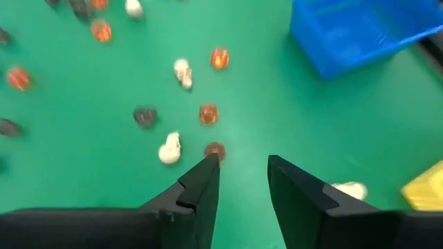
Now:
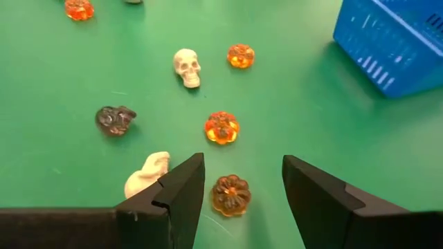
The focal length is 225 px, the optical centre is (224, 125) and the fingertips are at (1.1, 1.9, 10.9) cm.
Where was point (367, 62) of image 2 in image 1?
[311, 54]
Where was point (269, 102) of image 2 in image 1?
[240, 92]
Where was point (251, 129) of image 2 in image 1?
[229, 115]
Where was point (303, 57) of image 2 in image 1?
[266, 52]
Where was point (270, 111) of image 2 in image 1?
[240, 99]
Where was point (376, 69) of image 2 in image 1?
[316, 60]
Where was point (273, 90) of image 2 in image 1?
[242, 83]
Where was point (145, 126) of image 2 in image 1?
[162, 117]
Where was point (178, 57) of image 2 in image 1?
[177, 67]
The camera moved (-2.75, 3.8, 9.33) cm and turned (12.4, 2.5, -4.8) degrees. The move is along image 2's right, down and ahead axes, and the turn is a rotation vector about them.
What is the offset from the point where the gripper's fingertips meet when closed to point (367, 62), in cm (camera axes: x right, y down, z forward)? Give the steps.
Same point in image 1: (311, 54)
Lens distortion: small
Without the rotation = (311, 54) rotated by (-12.4, -2.5, 4.8) degrees = (300, 112)
Shift in x = 300 - 367 = -67 px
Pixels from centre = 300 - 224 = 76 px
Depth = (focal length * move right - pixels from centre * move ahead) / shift = (225 * (-2.75) - 76 * 9.33) / (-67) = (-618.75 - 709.08) / (-67) = -1327.83 / (-67) = 19.8 cm
Right of the camera ≈ 12.8 cm
Down from the camera ≈ -5.6 cm
From the fingertips = (right, down, depth) - fingertips = (12.8, -5.6, 19.8) - (1.1, 1.9, 10.9) = (11.7, -7.5, 8.9) cm
Is that point where the fingertips would close? no
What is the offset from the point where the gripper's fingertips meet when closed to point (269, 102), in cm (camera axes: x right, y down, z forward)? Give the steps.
Same point in image 1: (240, 92)
Lens distortion: small
Without the rotation = (240, 92) rotated by (-12.4, -2.5, 4.8) degrees = (231, 142)
Shift in y = 142 - 102 = 40 px
Pixels from centre = 142 - 125 = 17 px
Depth = (focal length * move down - pixels from centre * move ahead) / shift = (225 * 3.8 - 17 * 9.33) / 40 = (855 - 158.61) / 40 = 696.39 / 40 = 17.4 cm
Right of the camera = (x - centre x) * depth / focal length = (269 - 224) * 17.4 / 225 = 3.5 cm
Down from the camera = (y - centre y) * depth / focal length = (102 - 125) * 17.4 / 225 = -1.8 cm
From the fingertips = (right, down, depth) - fingertips = (3.5, -1.8, 17.4) - (1.1, 1.9, 10.9) = (2.4, -3.7, 6.5) cm
Is that point where the fingertips would close? no
